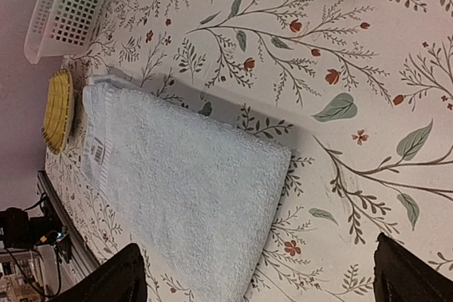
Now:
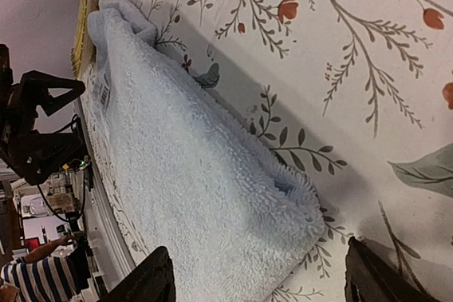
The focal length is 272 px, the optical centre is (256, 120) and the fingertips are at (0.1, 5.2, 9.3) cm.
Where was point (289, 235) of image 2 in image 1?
[275, 156]
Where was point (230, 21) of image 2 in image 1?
[215, 76]
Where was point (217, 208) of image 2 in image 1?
[227, 175]
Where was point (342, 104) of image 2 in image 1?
[284, 99]
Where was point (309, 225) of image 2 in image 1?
[284, 148]
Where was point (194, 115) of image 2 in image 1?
[208, 123]
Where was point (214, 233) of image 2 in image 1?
[227, 196]
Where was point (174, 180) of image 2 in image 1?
[187, 181]
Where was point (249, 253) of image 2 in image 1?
[255, 184]
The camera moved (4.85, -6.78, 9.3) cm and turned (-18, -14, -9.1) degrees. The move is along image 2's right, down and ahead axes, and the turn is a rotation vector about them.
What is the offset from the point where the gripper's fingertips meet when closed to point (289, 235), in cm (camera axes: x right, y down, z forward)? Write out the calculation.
Same point in image 1: (275, 156)
Lens distortion: small
Without the rotation = (275, 156) rotated by (18, 14, 9.1) degrees = (346, 78)
Disparity in y = 78 - 235 = -157 px
Pixels from centre = 78 - 120 = -42 px
Depth = (focal length · move down - pixels from centre · move ahead) / disparity = (272 · (-6.78) - (-42) · 9.3) / (-157) = (-1844.16 - (-390.6)) / (-157) = -1453.56 / (-157) = 9.3 cm
Right of the camera ≈ 1.2 cm
Down from the camera ≈ 4.2 cm
Offset = (right, down, depth) - fingertips = (1.2, 4.2, 9.3) - (0.1, 5.2, 9.3) = (1.1, -1.0, 0.0) cm
Would the fingertips close on that exact spot? yes
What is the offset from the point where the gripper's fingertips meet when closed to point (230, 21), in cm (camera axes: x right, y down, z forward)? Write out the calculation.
Same point in image 1: (215, 76)
Lens distortion: small
Without the rotation = (215, 76) rotated by (18, 14, 9.1) degrees = (297, -21)
Disparity in x = 297 - 230 = 67 px
Pixels from centre = 297 - 256 = 41 px
Depth = (focal length · move right - pixels from centre · move ahead) / disparity = (272 · 4.85 - 41 · 9.3) / 67 = (1319.2 - 381.3) / 67 = 937.9 / 67 = 14.0 cm
Right of the camera ≈ -1.4 cm
Down from the camera ≈ -5.3 cm
Offset = (right, down, depth) - fingertips = (-1.4, -5.3, 14.0) - (0.1, 5.2, 9.3) = (-1.5, -10.5, 4.7) cm
Would the fingertips close on that exact spot? no
